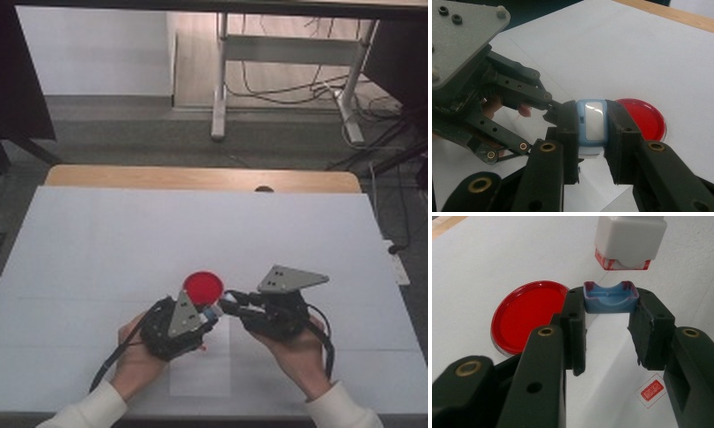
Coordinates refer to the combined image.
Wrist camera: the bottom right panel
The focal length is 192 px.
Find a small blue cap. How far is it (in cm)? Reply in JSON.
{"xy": [611, 297], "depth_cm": 10.6}
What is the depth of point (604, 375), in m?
0.138
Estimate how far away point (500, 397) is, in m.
0.063
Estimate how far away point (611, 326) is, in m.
0.160
